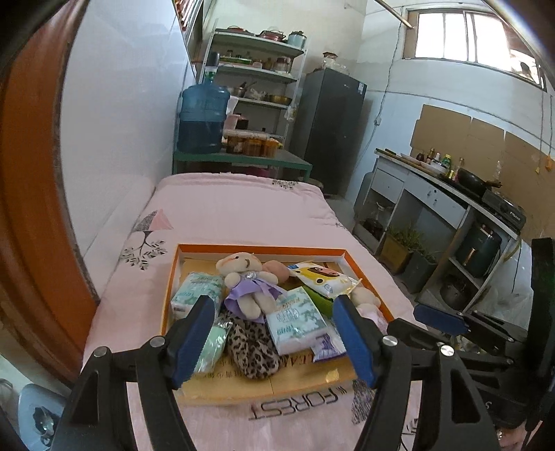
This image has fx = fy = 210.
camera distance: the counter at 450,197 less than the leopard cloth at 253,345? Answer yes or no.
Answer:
no
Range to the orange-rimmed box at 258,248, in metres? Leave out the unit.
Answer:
0.343
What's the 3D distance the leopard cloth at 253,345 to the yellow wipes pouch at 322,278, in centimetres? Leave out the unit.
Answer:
13.6
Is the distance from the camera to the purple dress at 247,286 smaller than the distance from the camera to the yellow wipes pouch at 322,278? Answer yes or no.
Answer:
yes
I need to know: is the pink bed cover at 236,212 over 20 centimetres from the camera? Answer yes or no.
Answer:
yes
